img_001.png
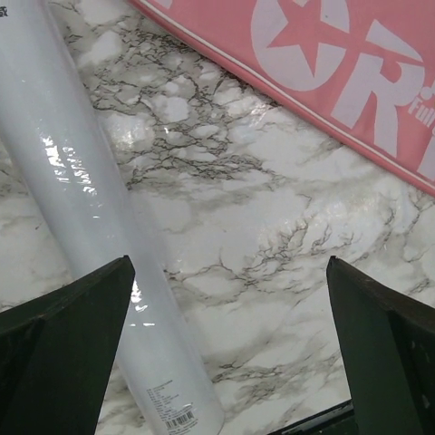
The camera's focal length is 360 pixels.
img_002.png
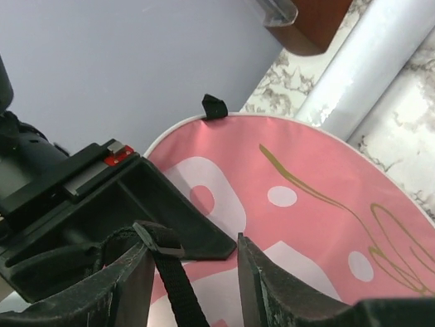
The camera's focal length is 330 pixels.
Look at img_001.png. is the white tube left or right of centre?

Left.

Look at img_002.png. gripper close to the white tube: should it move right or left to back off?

Left.

